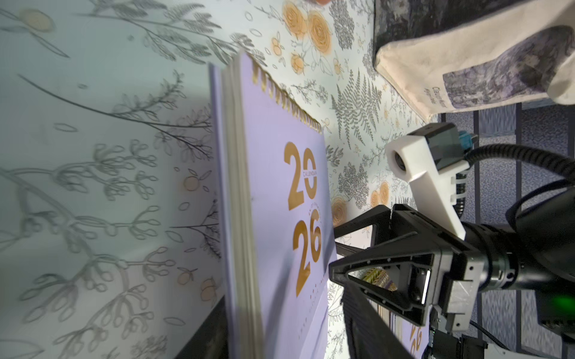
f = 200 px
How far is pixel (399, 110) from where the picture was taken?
40.5 centimeters
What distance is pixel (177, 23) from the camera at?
12.3 centimeters
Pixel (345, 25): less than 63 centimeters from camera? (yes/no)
Yes
